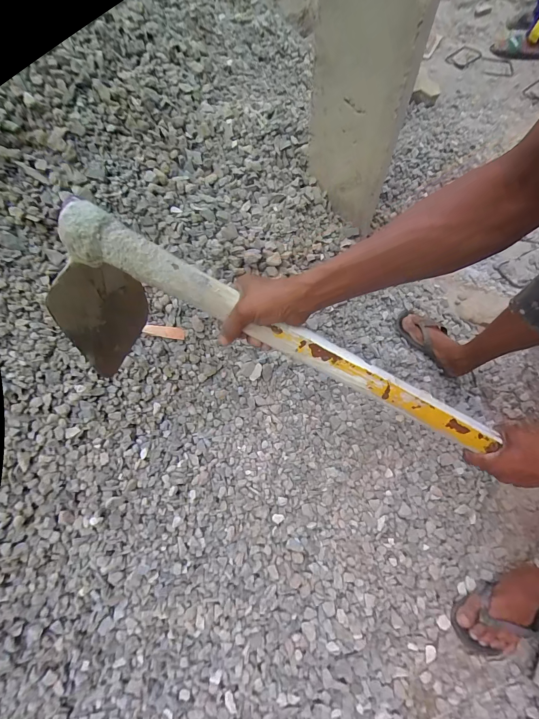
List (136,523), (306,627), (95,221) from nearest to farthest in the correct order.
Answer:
(95,221)
(136,523)
(306,627)

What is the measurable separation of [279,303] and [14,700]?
2.603 feet

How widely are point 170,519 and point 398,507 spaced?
49.4 centimetres

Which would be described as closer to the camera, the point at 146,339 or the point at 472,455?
the point at 472,455

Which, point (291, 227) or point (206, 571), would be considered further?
point (291, 227)

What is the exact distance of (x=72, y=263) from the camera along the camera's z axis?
364 mm

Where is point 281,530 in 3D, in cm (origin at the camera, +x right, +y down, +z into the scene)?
(2.6, 35.2, 65.3)

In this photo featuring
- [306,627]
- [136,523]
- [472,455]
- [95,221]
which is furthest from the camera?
[306,627]

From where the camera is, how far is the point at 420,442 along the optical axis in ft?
2.559

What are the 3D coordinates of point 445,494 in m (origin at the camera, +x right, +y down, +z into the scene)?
(0.416, 0.318, 0.748)

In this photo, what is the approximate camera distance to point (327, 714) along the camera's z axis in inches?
24.26

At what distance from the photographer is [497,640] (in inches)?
25.25

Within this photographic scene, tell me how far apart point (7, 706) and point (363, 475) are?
754mm

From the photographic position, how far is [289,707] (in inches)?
23.84

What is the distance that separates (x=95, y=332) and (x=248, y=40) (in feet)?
3.874

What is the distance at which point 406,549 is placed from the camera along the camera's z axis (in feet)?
2.285

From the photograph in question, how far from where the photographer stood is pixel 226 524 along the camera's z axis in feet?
2.059

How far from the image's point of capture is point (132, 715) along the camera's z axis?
584 millimetres

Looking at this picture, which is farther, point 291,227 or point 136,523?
point 291,227

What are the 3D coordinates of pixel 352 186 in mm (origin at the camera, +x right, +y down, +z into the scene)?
(191, -397, 729)

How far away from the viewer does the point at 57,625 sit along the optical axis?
1.793 ft

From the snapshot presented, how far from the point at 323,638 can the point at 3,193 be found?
0.992 m

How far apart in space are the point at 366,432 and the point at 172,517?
0.458 meters
